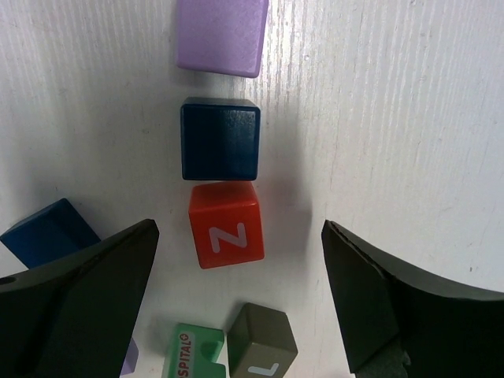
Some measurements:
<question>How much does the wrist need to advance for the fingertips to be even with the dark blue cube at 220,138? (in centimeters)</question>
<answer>0.8 centimeters more.</answer>
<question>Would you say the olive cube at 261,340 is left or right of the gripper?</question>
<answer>Going by the photo, right.</answer>
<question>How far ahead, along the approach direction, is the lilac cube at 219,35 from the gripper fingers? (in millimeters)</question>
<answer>25 millimeters ahead.</answer>
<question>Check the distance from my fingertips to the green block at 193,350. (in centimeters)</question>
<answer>It's 7.6 centimeters.</answer>
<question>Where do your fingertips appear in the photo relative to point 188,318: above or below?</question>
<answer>The fingertips appear above point 188,318 in the photo.</answer>
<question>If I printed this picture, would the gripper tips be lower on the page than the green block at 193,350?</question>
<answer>No.</answer>
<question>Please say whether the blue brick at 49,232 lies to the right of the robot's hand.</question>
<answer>no</answer>
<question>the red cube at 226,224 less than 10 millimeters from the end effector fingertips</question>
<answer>no</answer>
